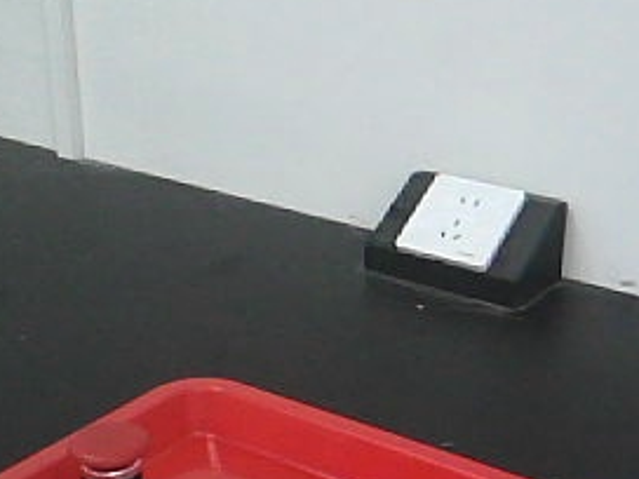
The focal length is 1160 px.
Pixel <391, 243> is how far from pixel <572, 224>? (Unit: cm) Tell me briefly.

About 15.4 cm, straight-line.

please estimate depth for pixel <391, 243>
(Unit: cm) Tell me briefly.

The camera is 97.6 cm from pixel <391, 243>.

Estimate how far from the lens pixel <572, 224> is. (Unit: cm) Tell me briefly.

Close to 97.2 cm.

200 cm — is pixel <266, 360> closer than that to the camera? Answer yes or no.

yes

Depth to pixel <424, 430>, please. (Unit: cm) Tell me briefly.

About 73.4 cm from the camera.

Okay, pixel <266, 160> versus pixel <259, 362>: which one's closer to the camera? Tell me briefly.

Going with pixel <259, 362>.

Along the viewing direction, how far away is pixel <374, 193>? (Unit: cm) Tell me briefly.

The camera is 108.3 cm from pixel <374, 193>.

